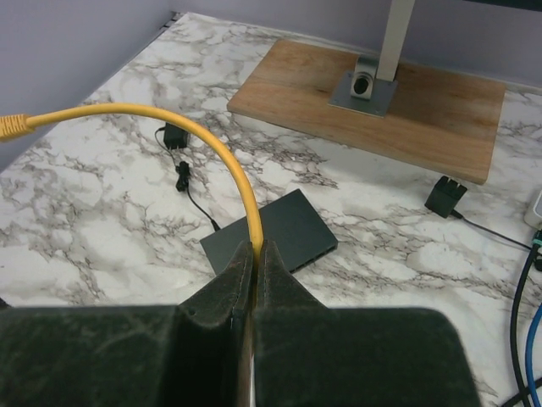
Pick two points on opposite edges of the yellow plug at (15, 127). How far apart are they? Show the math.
True span ~ 1.3 cm
Opposite edges: (14, 115), (17, 137)
Apparent span = sqrt((17 - 14)**2 + (137 - 115)**2) = 22 px
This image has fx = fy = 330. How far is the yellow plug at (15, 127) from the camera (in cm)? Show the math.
Depth = focal length * true span / apparent span = 330 * 1.3 / 22 = 19.5 cm
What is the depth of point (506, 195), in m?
0.470
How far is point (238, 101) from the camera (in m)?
0.610
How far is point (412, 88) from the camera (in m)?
0.583
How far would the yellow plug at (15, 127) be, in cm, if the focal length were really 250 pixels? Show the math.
Depth = focal length * true span / apparent span = 250 * 1.3 / 22 = 14.8 cm
